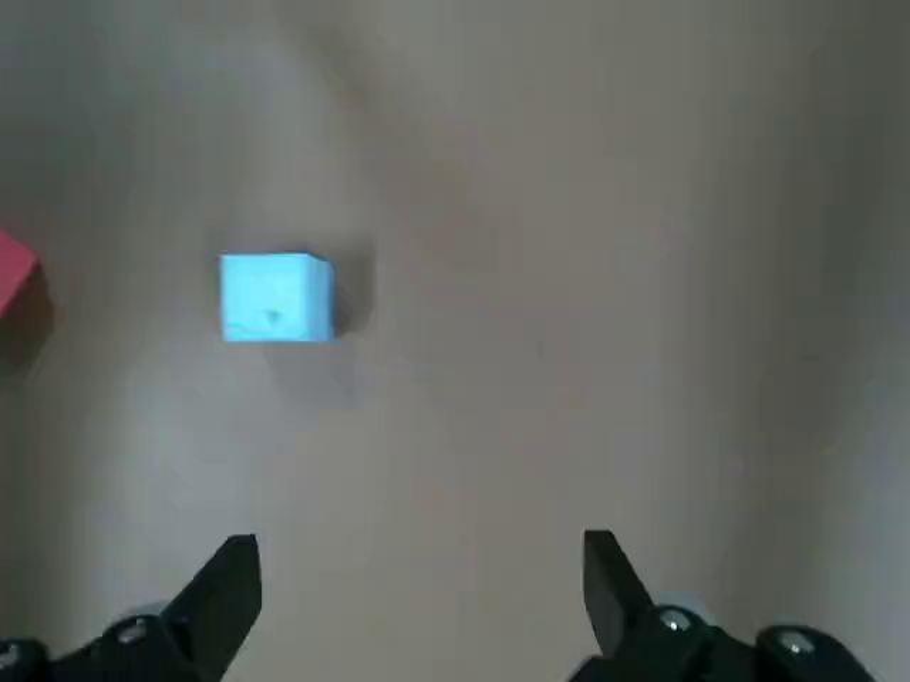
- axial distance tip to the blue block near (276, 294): 9.0 inches
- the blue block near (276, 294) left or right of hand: left
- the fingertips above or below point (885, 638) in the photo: above
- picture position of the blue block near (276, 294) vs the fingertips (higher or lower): higher
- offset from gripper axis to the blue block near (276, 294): left 4.5 inches, up 2.4 inches
